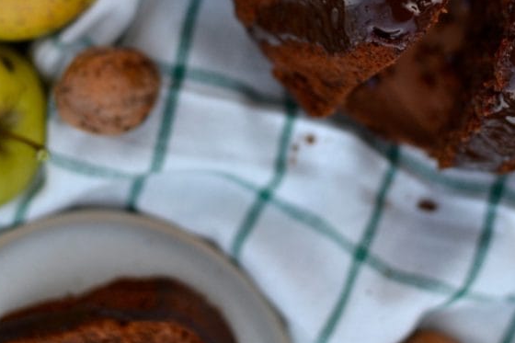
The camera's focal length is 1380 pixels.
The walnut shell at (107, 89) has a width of 3 cm.
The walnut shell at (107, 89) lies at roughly 50 cm from the camera.
